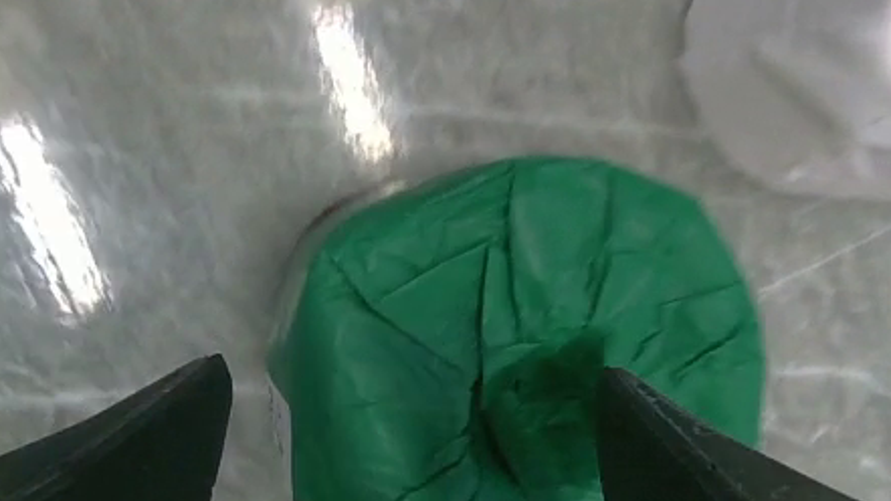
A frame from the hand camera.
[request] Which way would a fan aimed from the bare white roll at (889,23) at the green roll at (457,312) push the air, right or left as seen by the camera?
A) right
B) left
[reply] B
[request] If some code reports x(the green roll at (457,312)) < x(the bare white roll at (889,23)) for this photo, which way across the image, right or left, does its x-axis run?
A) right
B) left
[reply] A
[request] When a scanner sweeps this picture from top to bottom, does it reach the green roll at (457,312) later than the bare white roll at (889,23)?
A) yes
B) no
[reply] A
